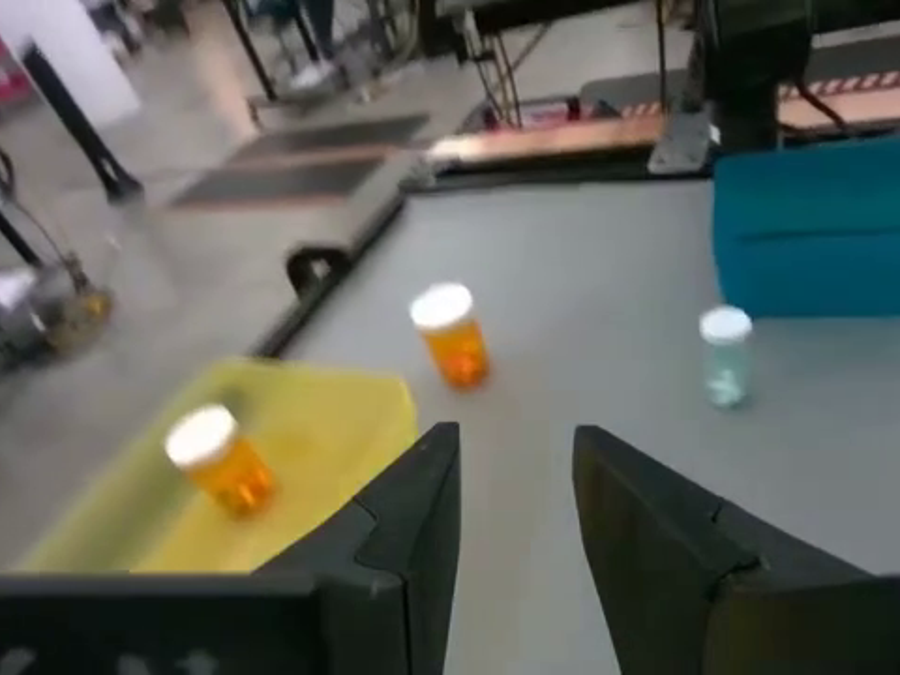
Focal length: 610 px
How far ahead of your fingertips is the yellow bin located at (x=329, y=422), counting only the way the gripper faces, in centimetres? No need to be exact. 32 centimetres
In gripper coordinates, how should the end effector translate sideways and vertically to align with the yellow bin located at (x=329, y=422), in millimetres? 116 millimetres left, 161 millimetres down
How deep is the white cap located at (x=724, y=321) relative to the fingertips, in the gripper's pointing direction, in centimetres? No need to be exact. 24 centimetres
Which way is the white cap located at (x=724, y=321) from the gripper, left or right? Right
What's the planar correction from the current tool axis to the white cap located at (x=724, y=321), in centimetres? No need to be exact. 14 centimetres right, 5 centimetres down
